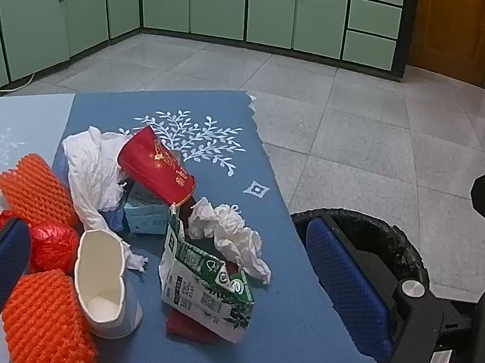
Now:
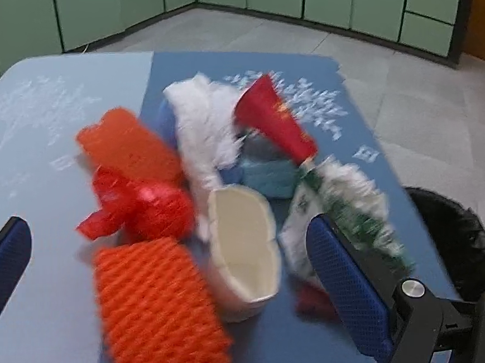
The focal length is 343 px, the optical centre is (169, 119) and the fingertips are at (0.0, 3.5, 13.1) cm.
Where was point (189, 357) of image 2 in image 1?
[60, 362]
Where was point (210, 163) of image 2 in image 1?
[96, 207]
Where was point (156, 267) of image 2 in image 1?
[43, 293]
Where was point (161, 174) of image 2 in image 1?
[59, 216]
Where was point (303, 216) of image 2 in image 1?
[172, 252]
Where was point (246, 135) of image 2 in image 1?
[128, 181]
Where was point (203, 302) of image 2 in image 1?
[73, 321]
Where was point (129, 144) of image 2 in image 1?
[38, 188]
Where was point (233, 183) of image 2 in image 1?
[116, 223]
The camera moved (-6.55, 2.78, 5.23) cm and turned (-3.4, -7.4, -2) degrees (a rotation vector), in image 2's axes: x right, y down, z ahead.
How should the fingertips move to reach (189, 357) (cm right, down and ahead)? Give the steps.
In image 1: (60, 362)
Lens distortion: too large to triangulate
Depth by eye ~ 14.7 cm
Right of the camera ~ 1.1 cm
Down from the camera ~ 12.4 cm
From the fingertips = (right, down, depth) - fingertips = (1.1, 12.4, 14.7) - (0.0, 3.5, 13.1) = (1.1, 8.9, 1.6) cm
Is that point where the fingertips would close? no
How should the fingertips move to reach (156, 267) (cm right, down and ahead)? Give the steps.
In image 1: (43, 293)
Lens distortion: too large to triangulate
Depth by eye ~ 20.3 cm
Right of the camera ~ -0.8 cm
Down from the camera ~ 9.4 cm
From the fingertips = (right, down, depth) - fingertips = (-0.8, 9.4, 20.3) - (0.0, 3.5, 13.1) = (-0.8, 5.9, 7.2) cm
Is that point where the fingertips would close? no
